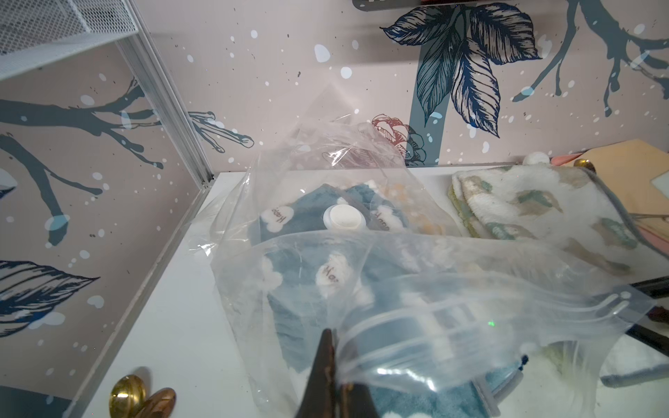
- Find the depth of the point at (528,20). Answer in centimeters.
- About 44.2 centimetres.
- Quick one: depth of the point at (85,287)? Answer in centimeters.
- It's roughly 36.8 centimetres from the lens.
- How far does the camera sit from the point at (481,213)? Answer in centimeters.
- That's 40.9 centimetres.
